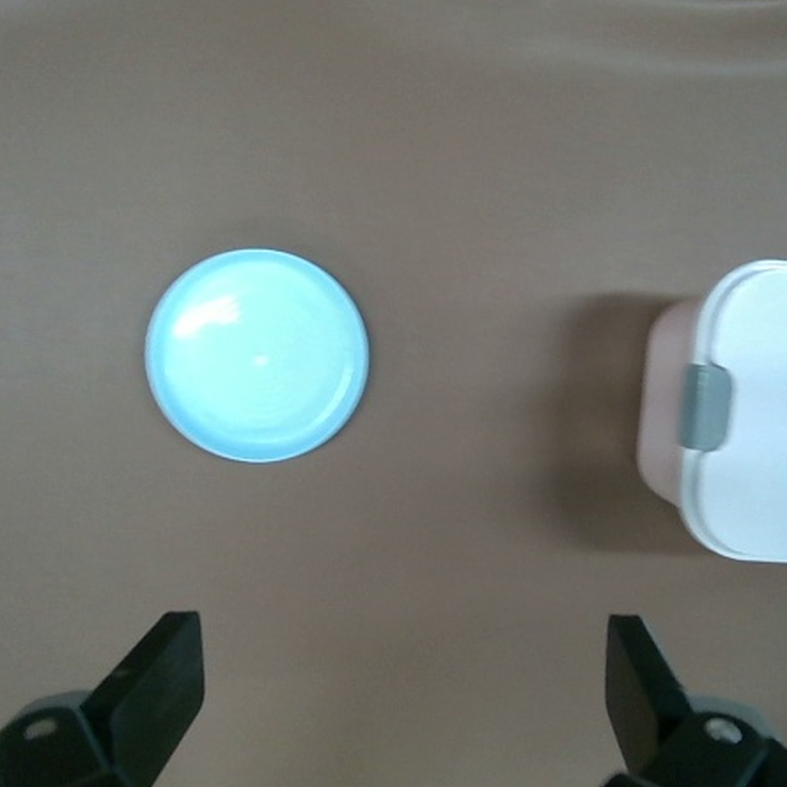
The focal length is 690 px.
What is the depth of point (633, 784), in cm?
8.6
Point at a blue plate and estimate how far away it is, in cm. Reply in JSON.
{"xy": [257, 355], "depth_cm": 61.1}
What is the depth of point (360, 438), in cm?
63.5
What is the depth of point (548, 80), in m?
0.638
